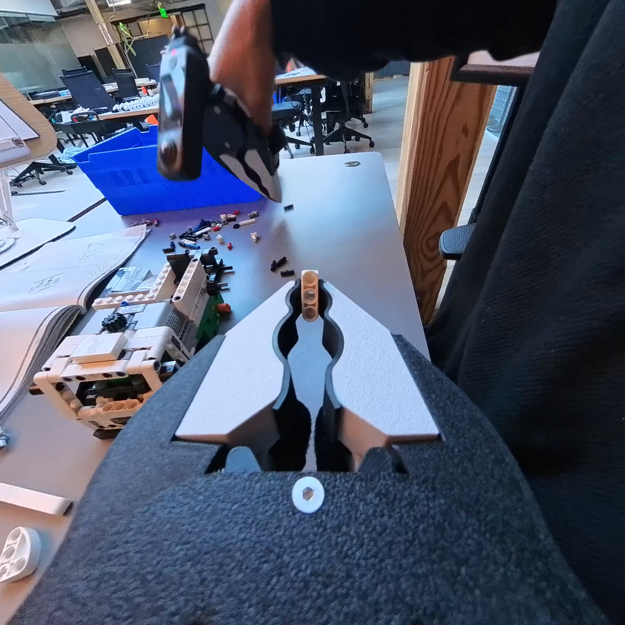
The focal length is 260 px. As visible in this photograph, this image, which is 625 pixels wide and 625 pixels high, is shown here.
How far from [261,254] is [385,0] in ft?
0.85

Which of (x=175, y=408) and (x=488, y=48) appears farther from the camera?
(x=488, y=48)

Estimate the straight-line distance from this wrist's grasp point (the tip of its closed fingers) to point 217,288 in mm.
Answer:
111

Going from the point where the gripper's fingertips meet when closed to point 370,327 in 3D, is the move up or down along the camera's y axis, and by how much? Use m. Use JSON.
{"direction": "down", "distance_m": 0.020}

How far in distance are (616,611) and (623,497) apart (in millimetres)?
50

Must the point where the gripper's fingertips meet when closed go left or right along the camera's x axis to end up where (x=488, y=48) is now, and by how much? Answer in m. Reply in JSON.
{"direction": "right", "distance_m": 0.176}

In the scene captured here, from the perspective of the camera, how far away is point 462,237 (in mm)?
393

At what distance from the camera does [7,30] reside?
14.869 feet

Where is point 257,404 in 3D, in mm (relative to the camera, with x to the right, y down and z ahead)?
(-15, 25, 71)

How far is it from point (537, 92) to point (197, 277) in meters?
0.26

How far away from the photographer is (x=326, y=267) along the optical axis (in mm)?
305

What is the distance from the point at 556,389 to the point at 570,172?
104 mm

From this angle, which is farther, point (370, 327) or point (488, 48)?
point (488, 48)

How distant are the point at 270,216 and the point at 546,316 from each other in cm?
37.6

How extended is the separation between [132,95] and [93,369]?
5.99m

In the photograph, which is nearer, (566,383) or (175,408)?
(175,408)

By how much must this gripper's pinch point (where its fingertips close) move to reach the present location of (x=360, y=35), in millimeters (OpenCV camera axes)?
(45, -244, 93)

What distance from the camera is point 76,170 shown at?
12.455 feet

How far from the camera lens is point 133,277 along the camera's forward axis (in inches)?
8.76

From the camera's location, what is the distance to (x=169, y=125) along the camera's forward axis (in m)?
0.24

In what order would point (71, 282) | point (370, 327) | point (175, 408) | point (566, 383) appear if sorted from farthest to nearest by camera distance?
point (71, 282), point (566, 383), point (370, 327), point (175, 408)

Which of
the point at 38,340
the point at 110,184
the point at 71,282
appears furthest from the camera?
the point at 110,184

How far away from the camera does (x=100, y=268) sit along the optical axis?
34.6cm

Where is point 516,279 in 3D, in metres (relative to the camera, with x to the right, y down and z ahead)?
(0.108, -0.017, 0.139)

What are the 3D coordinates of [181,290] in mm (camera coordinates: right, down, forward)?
(-99, -17, 199)

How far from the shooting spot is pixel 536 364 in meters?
0.14

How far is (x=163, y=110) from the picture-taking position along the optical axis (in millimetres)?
249
